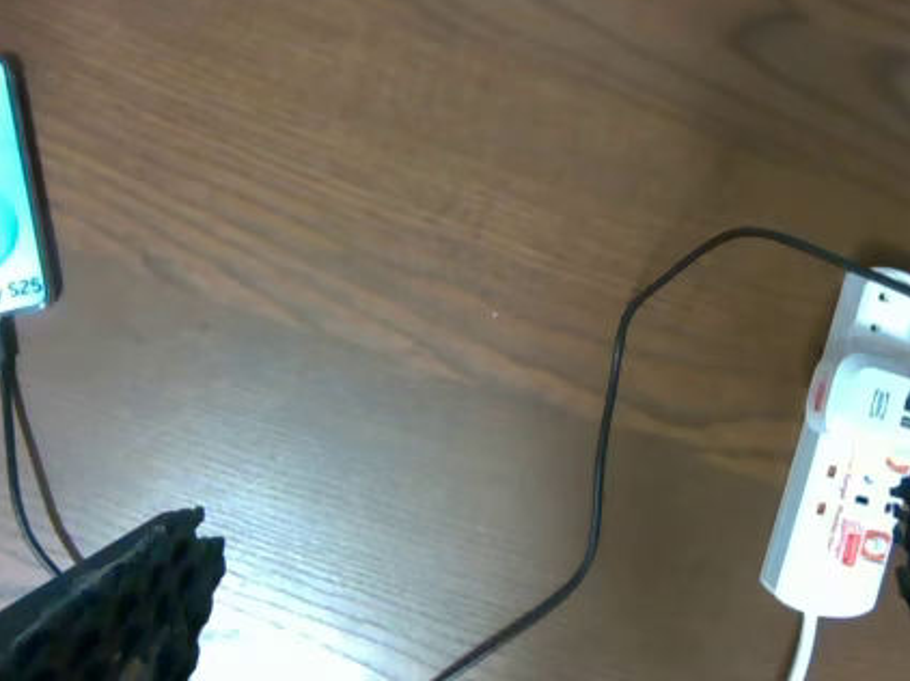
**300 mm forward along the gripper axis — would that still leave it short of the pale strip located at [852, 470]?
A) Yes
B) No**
B) No

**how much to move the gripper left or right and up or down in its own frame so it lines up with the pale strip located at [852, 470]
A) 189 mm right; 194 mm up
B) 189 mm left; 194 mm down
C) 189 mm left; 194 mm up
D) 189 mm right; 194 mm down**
D) 189 mm right; 194 mm down

